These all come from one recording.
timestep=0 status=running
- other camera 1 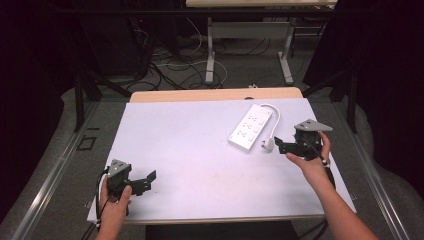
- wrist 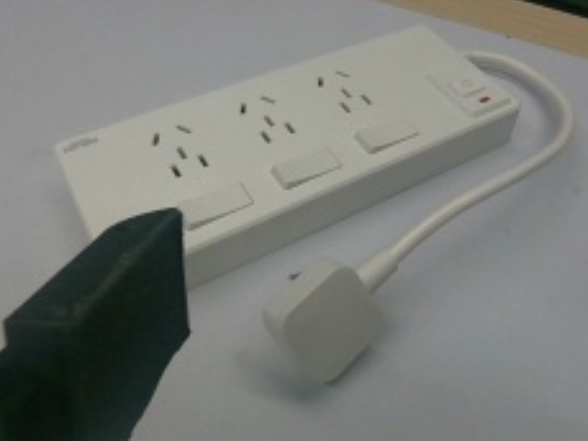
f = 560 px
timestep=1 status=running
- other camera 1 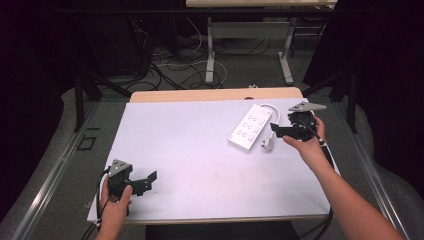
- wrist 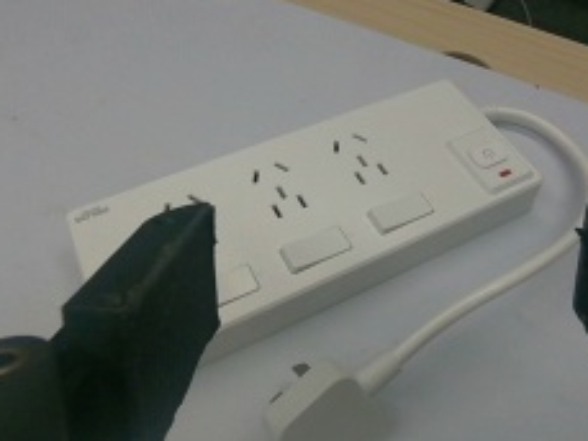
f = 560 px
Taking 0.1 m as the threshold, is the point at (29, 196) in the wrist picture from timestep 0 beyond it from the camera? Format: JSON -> {"value": true}
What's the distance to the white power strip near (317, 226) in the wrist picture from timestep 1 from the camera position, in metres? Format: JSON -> {"value_m": 0.253}
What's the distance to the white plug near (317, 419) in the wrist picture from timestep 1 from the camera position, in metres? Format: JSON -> {"value_m": 0.195}
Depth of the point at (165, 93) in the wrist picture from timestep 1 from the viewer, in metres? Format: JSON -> {"value_m": 0.345}
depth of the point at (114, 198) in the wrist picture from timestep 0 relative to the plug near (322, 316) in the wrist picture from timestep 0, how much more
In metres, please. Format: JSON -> {"value_m": 0.042}
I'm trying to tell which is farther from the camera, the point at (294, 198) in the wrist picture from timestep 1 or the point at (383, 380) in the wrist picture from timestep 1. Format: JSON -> {"value": "point at (294, 198) in the wrist picture from timestep 1"}
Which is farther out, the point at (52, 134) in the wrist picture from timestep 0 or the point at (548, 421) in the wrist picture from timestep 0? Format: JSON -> {"value": "point at (52, 134) in the wrist picture from timestep 0"}
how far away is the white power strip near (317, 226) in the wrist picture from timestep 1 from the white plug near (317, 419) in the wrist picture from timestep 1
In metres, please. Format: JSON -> {"value_m": 0.088}
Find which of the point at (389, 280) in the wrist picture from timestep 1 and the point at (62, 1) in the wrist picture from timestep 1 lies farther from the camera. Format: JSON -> {"value": "point at (62, 1) in the wrist picture from timestep 1"}
